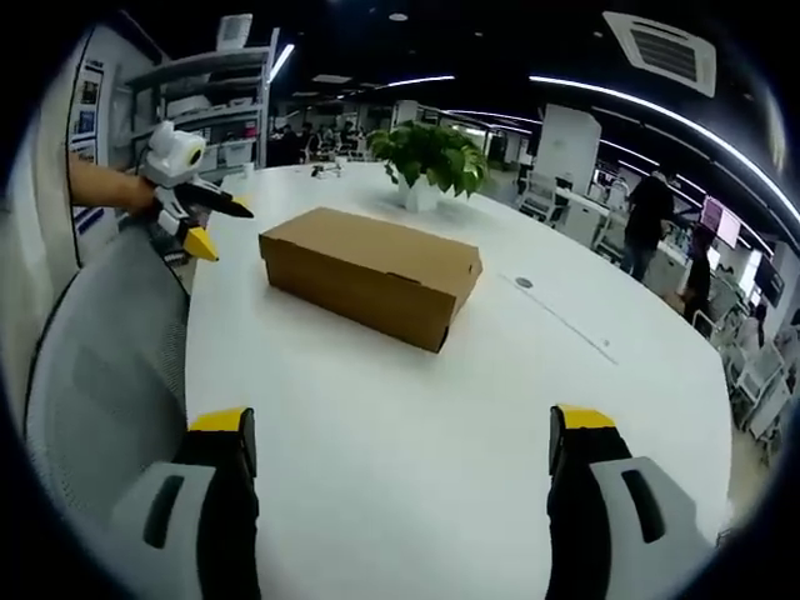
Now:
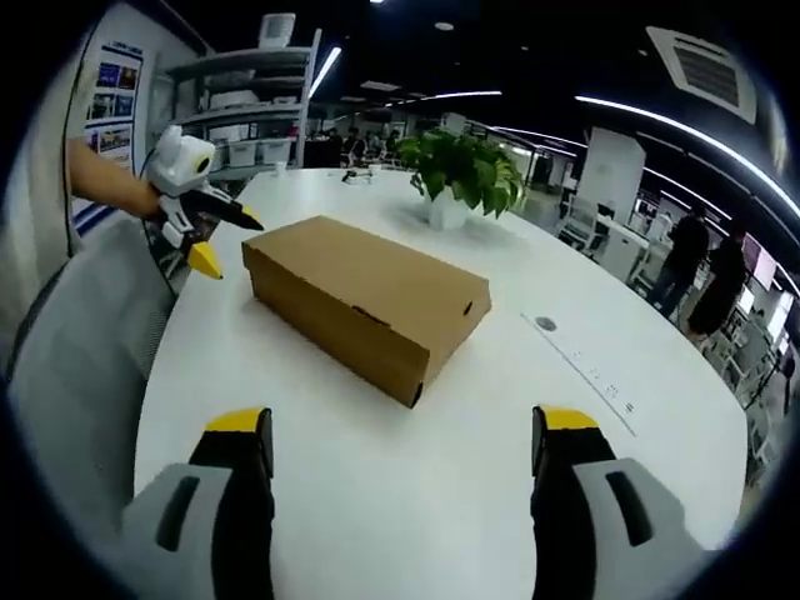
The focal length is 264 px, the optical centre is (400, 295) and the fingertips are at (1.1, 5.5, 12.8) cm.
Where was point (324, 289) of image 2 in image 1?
[352, 262]
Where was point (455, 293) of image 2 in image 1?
[457, 258]
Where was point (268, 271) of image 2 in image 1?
[286, 258]
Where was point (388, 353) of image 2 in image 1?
[415, 307]
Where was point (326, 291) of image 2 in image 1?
[355, 263]
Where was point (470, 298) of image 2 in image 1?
[469, 261]
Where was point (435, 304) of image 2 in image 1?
[446, 266]
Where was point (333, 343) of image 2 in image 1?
[356, 310]
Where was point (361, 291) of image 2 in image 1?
[383, 261]
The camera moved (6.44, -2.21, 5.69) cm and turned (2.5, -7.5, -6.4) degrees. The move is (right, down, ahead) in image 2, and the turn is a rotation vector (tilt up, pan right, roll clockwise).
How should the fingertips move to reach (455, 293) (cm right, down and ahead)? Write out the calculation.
Same point in image 1: (457, 258)
Lens distortion: small
Corrected for the turn = (457, 258) rotated by (-2.5, 7.5, 6.4) degrees = (497, 277)
Disparity in x = 497 − 455 = 42 px
Pixels from centre = 497 − 400 = 97 px
Depth = (focal length × move right − pixels from centre × move ahead) ÷ disparity = (264 × 6.44 − 97 × 5.69) ÷ 42 = (1700.16 − 551.93) ÷ 42 = 1148.23 ÷ 42 = 27.3 cm
Right of the camera = (x − centre x) × depth ÷ focal length = (455 − 400) × 27.3 ÷ 264 = 5.7 cm
Down from the camera = (y − centre y) × depth ÷ focal length = (293 − 295) × 27.3 ÷ 264 = -0.2 cm
From the fingertips = (right, down, depth) − fingertips = (5.7, -0.2, 27.3) − (1.1, 5.5, 12.8) = (4.6, -5.7, 14.5) cm
Would the fingertips close on that exact spot? no
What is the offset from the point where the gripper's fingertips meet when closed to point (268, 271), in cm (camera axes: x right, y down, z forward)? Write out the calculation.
Same point in image 1: (286, 258)
Lens distortion: too large to triangulate
Estimated depth ≈ 30.0 cm
Right of the camera ≈ -16.6 cm
Down from the camera ≈ -3.0 cm
From the fingertips = (right, down, depth) − fingertips = (-16.6, -3.0, 30.0) − (1.1, 5.5, 12.8) = (-17.7, -8.5, 17.2) cm
Would the fingertips close on that exact spot? no
